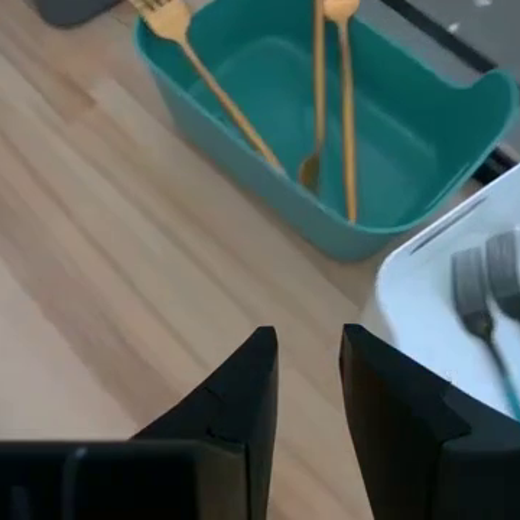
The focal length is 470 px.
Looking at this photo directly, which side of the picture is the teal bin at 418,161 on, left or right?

Right.

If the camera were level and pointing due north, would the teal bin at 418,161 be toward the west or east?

East.

